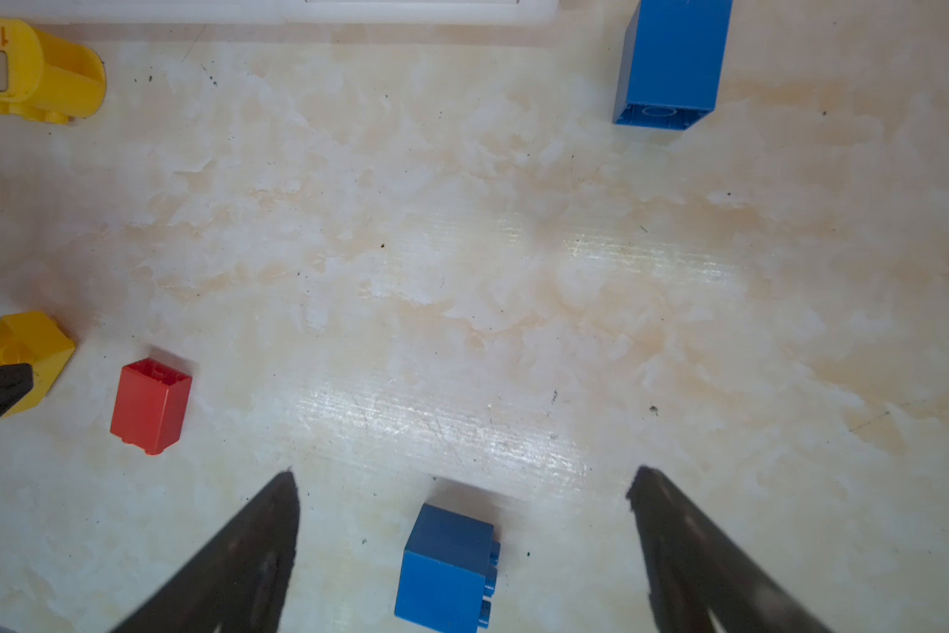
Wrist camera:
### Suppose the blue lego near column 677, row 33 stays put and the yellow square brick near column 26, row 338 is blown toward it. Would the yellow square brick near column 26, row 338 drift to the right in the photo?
Yes.

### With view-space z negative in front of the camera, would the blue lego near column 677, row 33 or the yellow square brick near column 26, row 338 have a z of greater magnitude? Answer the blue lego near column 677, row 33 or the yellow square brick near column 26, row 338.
The yellow square brick.

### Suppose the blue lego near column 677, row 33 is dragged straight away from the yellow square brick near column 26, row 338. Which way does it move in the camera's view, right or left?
Right.

